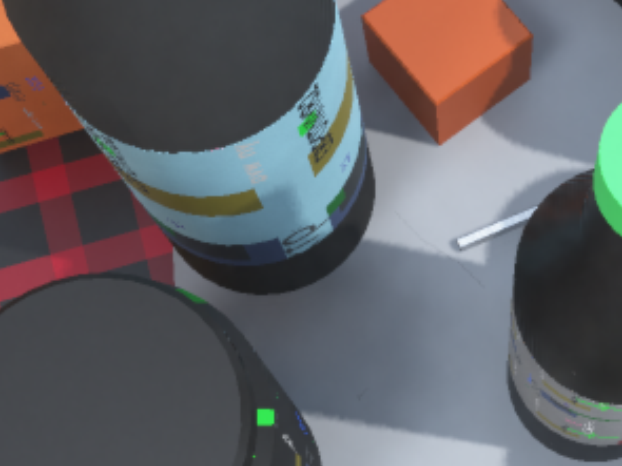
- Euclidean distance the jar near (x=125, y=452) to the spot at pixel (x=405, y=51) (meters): 0.191
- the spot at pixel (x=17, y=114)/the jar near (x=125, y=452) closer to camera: jar near (x=125, y=452)
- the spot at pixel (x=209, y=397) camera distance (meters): 0.368
